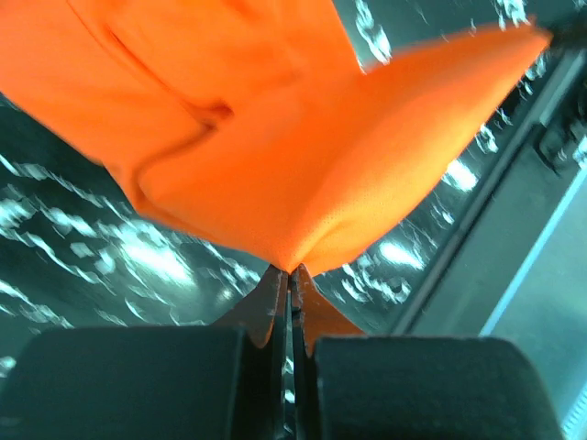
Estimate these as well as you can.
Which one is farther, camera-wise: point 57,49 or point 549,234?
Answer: Point 549,234
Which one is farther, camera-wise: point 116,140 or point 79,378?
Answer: Point 116,140
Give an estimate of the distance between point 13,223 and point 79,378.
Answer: 0.307 metres
